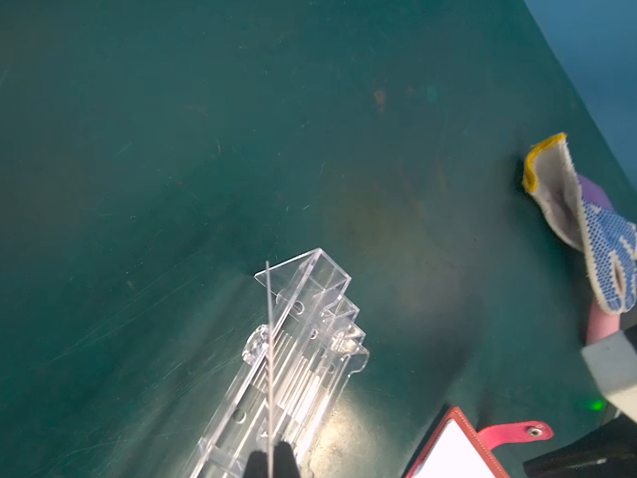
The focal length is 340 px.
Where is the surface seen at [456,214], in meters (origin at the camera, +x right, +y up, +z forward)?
(0.130, 0.021, 0.356)

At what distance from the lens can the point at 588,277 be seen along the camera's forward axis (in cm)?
44.6

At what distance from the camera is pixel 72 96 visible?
19.9cm

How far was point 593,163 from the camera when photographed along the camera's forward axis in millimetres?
492

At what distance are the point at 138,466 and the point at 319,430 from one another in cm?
12.6

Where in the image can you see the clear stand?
(305, 333)

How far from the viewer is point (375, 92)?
32.9cm

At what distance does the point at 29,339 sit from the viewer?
0.17 meters

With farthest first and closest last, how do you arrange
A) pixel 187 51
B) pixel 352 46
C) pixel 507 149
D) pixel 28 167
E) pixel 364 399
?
pixel 507 149, pixel 352 46, pixel 364 399, pixel 187 51, pixel 28 167

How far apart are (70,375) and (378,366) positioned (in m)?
0.22

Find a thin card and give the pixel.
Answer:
[269, 353]

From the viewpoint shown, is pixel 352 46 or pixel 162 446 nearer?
pixel 162 446

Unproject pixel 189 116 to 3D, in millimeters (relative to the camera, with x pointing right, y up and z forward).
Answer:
(-94, 82, 236)

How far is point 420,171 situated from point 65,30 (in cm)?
29.9

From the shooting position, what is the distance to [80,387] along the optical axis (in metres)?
0.18

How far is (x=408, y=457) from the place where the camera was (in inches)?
11.25

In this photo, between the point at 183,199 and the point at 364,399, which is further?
the point at 364,399

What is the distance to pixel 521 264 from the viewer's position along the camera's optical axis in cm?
39.1

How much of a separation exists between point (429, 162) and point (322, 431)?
0.25m
